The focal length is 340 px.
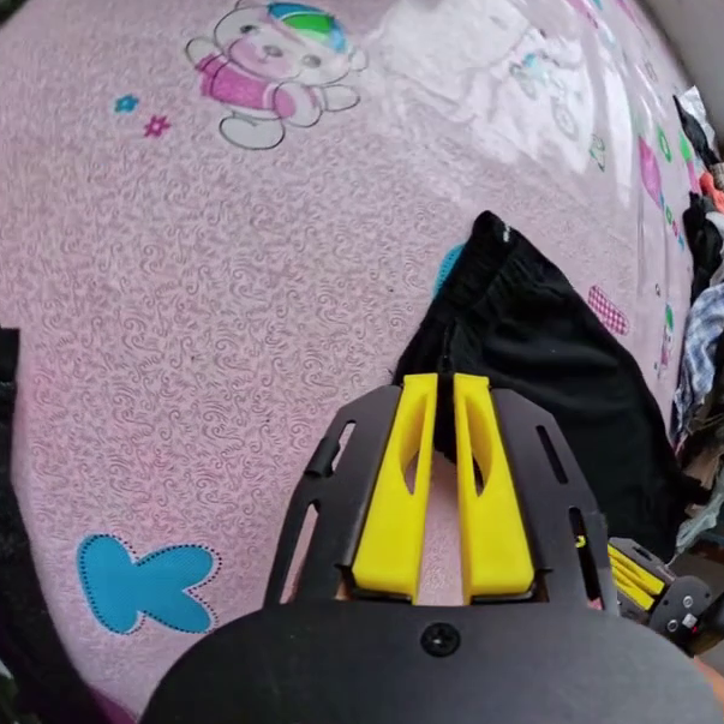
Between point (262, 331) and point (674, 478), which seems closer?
point (262, 331)

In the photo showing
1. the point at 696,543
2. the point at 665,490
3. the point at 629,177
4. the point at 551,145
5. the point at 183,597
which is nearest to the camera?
the point at 183,597

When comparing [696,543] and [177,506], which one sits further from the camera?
[696,543]

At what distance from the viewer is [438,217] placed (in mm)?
280

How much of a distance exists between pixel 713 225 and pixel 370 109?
1137 mm

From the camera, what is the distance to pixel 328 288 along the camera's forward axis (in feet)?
0.804

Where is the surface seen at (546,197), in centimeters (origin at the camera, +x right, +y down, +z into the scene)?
(21.4, -20.5, 34.2)

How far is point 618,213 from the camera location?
1.388ft

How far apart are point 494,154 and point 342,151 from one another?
175 mm

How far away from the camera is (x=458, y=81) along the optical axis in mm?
280

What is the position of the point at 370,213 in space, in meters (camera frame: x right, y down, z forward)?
(0.004, -0.117, 0.254)

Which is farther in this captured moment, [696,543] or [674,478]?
[696,543]

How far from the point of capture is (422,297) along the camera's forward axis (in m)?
0.278

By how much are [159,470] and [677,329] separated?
1008mm

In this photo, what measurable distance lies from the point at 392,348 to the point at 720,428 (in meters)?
1.178

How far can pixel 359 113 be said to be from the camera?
0.242 m

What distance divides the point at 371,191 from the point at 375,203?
0.010 meters

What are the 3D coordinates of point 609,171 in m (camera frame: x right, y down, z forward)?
(0.391, -0.330, 0.410)

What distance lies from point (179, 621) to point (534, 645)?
11.39 inches

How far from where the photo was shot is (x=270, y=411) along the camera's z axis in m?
0.233

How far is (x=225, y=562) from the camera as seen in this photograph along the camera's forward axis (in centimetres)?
22.0

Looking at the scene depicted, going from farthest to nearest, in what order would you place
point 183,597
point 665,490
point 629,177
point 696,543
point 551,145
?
point 696,543 → point 665,490 → point 629,177 → point 551,145 → point 183,597

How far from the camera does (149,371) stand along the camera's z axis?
0.652ft
